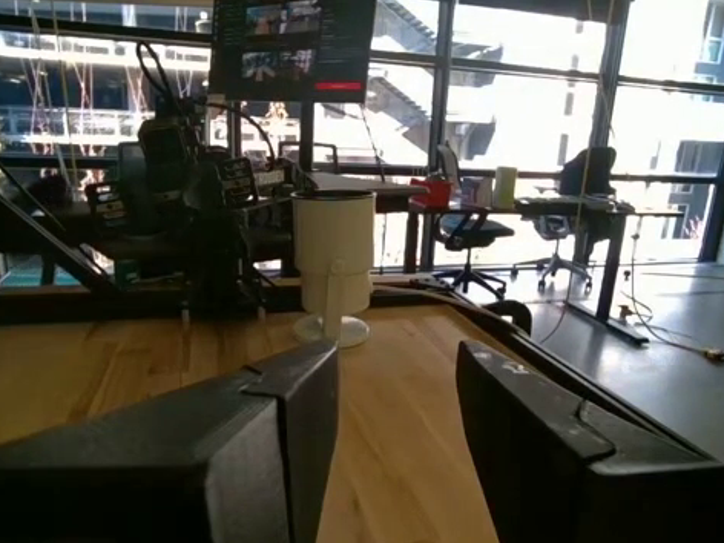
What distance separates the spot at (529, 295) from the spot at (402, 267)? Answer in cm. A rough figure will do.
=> 113 centimeters.
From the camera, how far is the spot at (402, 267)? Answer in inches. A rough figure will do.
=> 125 inches.
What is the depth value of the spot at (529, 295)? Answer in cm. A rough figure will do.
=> 370 centimeters.
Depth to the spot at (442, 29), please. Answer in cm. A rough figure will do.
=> 334 centimeters.
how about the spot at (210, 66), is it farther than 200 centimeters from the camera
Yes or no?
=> No.
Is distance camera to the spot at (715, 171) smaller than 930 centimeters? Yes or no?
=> Yes.
